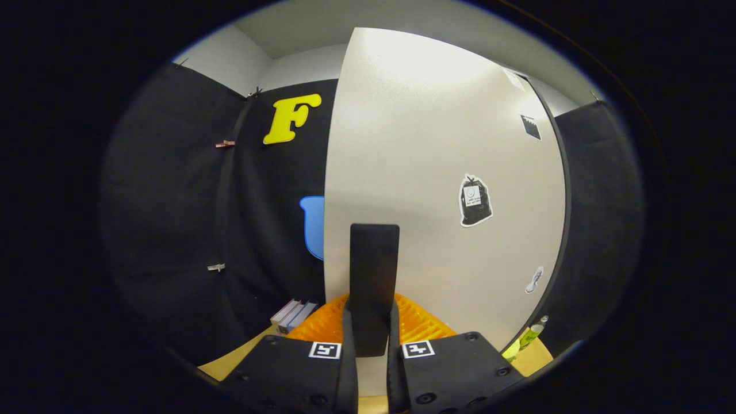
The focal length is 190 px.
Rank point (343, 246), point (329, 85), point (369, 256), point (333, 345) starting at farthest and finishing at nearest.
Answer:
point (329, 85) > point (343, 246) > point (369, 256) > point (333, 345)

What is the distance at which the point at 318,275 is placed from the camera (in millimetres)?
765

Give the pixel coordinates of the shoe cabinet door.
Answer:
(437, 190)

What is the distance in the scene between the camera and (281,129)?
2.425ft

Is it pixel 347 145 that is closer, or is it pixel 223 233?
pixel 347 145

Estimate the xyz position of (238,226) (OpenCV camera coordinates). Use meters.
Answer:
(-0.653, 0.069, 0.751)

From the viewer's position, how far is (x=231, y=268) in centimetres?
71.6

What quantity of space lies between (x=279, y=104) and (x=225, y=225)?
29.76 inches

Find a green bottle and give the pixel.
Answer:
[532,334]

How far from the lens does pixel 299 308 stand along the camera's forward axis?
45.1 centimetres

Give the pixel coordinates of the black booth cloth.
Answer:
[172,218]

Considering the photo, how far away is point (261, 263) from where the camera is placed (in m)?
0.78

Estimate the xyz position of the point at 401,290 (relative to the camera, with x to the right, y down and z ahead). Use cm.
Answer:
(2.4, 7.3, 14.4)

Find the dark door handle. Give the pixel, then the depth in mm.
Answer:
(374, 276), 107 mm

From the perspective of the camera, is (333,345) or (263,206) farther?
(263,206)

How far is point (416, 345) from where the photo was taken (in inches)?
2.49

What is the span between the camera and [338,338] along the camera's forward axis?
0.08 meters

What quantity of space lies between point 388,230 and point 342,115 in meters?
0.12

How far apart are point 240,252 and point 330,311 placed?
90.2 centimetres

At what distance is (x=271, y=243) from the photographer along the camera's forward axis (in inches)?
30.22

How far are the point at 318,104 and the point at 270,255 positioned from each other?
84.3 cm
